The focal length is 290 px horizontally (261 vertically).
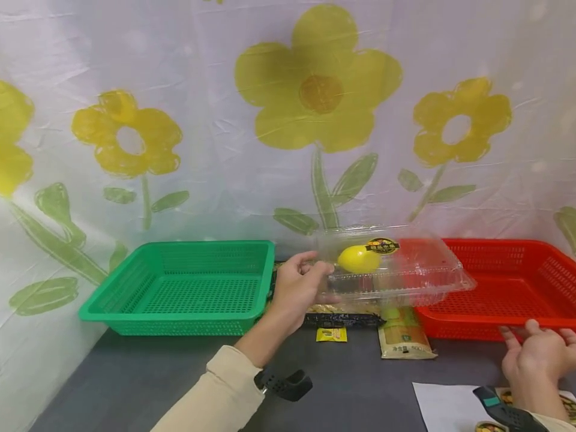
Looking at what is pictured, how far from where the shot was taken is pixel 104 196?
59.3 cm

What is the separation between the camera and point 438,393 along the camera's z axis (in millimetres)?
465

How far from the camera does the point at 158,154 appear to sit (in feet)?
1.896

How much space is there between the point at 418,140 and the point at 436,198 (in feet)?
0.545

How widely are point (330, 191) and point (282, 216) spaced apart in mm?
132

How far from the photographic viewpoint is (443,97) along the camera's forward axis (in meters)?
0.522

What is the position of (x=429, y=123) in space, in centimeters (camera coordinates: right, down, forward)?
(27.1, -19.5, 55.1)

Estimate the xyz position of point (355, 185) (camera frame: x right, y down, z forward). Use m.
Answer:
(0.145, -0.074, 0.625)

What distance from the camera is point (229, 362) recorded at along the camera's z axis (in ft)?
1.087

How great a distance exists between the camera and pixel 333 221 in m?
0.691

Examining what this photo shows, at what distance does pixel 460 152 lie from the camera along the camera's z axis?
587 millimetres

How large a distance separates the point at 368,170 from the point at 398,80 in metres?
0.189

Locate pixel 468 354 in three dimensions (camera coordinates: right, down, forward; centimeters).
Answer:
(32.4, 27.5, 51.6)

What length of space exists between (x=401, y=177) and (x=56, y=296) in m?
0.703

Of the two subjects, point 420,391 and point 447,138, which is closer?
point 420,391

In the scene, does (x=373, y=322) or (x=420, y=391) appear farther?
(x=373, y=322)

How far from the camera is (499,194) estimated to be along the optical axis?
2.064 ft

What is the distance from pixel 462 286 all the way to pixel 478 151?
1.091 ft

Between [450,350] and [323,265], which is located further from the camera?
[450,350]

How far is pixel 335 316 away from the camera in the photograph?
23.15 inches

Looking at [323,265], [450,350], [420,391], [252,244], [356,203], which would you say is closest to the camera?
[323,265]

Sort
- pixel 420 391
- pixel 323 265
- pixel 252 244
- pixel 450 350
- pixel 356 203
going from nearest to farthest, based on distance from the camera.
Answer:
pixel 323 265 < pixel 420 391 < pixel 450 350 < pixel 356 203 < pixel 252 244

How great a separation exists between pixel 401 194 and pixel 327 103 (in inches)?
10.98
